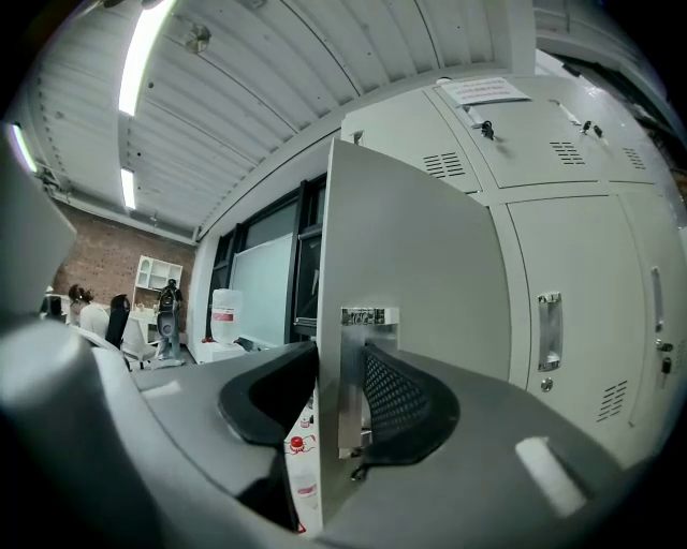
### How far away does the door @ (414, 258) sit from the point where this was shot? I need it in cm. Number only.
11.7

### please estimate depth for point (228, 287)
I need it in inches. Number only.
91.9

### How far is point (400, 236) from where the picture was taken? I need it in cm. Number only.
11.7

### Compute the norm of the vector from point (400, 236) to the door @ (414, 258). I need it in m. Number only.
0.020

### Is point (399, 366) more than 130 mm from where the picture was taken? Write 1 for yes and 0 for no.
0

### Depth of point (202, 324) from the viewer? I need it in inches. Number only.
96.1

